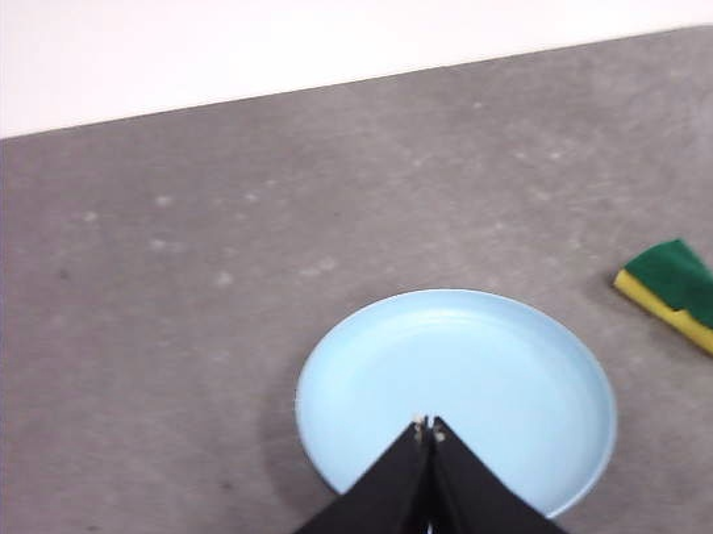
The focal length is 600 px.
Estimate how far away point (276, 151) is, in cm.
65.8
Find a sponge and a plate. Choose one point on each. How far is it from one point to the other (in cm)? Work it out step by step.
Sponge: pixel (697, 297), depth ≈ 45.2 cm
Plate: pixel (457, 396), depth ≈ 41.0 cm
Difference in the image plane ≈ 19.6 cm
Depth difference = 45.2 − 41.0 = 4.2 cm
Total distance = √(difference in the image plane² + depth difference²) = √(19.6² + 4.2²) = 20.0 cm
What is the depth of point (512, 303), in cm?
45.1
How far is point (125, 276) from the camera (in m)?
0.498
